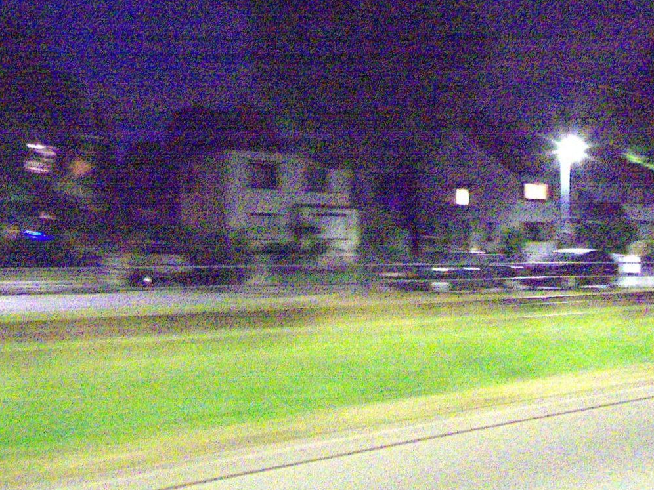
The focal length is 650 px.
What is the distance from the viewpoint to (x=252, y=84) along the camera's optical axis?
17.2 m

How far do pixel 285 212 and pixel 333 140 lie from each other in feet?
59.1

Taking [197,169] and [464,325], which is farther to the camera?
[197,169]

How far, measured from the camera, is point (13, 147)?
23.0 metres

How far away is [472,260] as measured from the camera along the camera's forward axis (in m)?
20.4

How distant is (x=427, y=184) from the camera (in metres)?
51.2

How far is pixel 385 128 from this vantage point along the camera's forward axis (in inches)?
717

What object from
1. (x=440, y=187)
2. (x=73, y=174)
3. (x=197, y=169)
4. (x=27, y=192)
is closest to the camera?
(x=27, y=192)

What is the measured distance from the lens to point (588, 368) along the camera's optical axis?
276 inches

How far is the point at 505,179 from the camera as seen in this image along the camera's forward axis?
1734 inches

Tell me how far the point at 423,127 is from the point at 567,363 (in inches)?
515

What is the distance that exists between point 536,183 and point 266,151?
20.9m

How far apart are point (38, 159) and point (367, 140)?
36.1 feet

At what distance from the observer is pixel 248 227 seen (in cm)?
3436

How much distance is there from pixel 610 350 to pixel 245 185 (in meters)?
27.7

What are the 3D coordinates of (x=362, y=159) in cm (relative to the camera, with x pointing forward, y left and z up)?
(1787, -98, 227)

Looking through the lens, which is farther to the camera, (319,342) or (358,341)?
(358,341)

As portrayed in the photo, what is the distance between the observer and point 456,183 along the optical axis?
1905 inches

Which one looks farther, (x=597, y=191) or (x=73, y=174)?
(x=597, y=191)

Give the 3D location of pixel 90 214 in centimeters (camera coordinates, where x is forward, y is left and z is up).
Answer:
(2425, 906, 113)

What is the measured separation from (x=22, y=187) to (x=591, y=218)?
41.5m

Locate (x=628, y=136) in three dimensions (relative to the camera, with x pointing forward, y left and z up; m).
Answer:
(31.08, -14.13, 4.94)

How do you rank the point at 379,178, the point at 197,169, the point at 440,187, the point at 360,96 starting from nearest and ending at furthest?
1. the point at 360,96
2. the point at 197,169
3. the point at 440,187
4. the point at 379,178
